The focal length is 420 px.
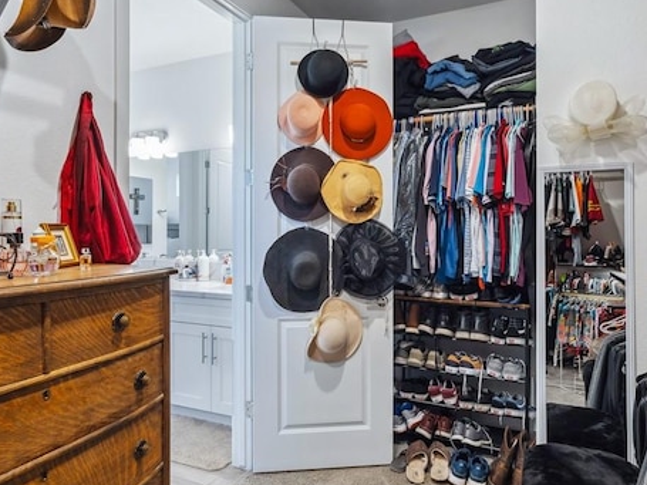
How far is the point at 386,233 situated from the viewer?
7.60 feet

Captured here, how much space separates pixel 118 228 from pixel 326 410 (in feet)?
4.91

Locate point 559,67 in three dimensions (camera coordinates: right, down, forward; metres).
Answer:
(1.02, -0.75, 1.72)

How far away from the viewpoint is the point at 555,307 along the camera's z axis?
178cm

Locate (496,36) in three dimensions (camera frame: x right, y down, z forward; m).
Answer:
(1.17, -1.39, 2.71)

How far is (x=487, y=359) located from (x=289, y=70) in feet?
6.82

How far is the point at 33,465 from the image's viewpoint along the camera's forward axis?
0.88 meters

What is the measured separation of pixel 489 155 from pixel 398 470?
1.76m

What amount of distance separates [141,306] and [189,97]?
9.76ft

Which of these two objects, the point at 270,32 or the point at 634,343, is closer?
the point at 634,343

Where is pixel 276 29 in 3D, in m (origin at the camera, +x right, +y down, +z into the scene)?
(-0.25, -1.18, 2.30)

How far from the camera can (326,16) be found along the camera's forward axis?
2996mm

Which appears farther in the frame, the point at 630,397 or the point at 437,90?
the point at 437,90

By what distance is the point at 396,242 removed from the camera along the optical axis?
2.33 meters

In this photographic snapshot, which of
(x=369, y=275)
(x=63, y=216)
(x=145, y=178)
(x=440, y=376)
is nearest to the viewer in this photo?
(x=63, y=216)

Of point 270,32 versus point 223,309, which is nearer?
point 270,32

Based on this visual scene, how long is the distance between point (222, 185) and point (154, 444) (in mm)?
2650

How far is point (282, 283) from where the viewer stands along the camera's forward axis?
2.28 meters

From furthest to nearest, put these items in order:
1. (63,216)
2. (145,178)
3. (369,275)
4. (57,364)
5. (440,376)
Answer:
(145,178), (440,376), (369,275), (63,216), (57,364)

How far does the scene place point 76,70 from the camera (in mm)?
1495

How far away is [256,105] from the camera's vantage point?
2.29m

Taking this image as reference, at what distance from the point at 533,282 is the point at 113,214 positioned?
1979 mm

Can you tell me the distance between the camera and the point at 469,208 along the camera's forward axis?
90.1 inches
